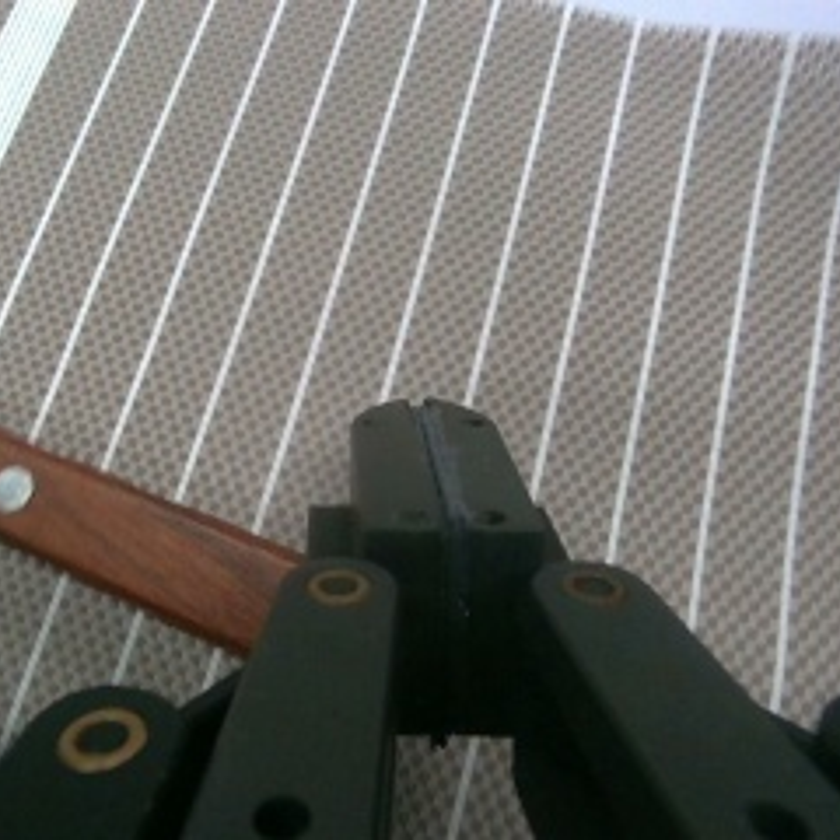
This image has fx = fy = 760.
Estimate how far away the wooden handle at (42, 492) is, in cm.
10.1
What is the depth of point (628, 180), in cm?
12.7
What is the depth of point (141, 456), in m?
0.116
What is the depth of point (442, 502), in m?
0.078
